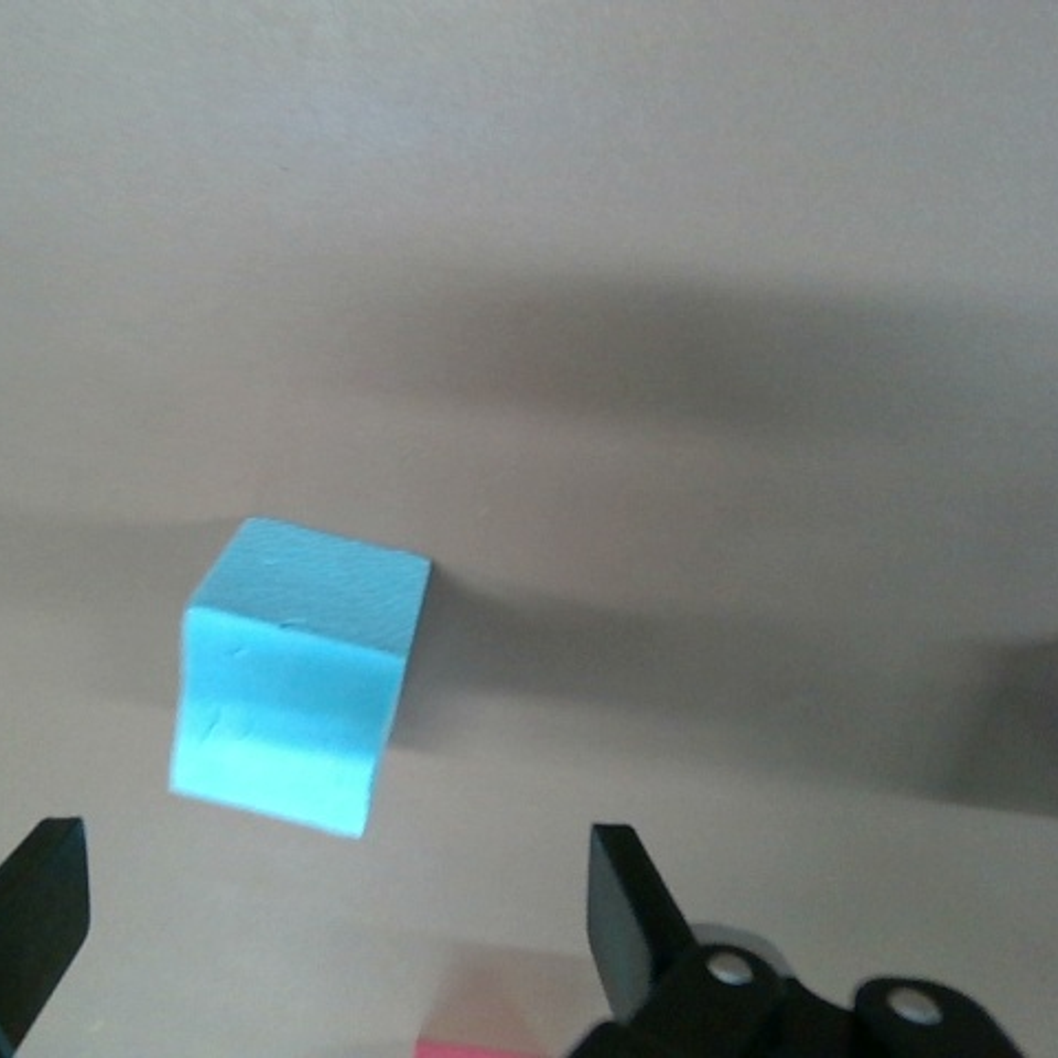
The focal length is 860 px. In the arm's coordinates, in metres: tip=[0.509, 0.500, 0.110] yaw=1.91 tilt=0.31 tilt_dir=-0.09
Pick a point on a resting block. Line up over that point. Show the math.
Resting block: pixel (300, 618)
Going straight down, the gripper lands at: (389, 669)
Offset right in the picture ≈ -0.025 m
Offset up in the picture ≈ 0.010 m
Picture right, in the arm's axes = (cos(yaw), sin(yaw)) = (cos(1.91), sin(1.91)) = (-0.333, 0.943)
Picture up, in the arm's axes = (-sin(yaw), cos(yaw)) = (-0.943, -0.333)
Move = offset right · picture right + offset up · picture up = -0.025 · (-0.333, 0.943) + 0.010 · (-0.943, -0.333) = (-0.001, -0.027) m
Target = tip + move = (0.509, 0.500) + (-0.001, -0.027) = (0.508, 0.473) m
Distance to move = √((-0.001)² + (-0.027)²) = 0.027 m
Already lined up (within 0.02 m)? 0.027 ≥ 0.02, so no
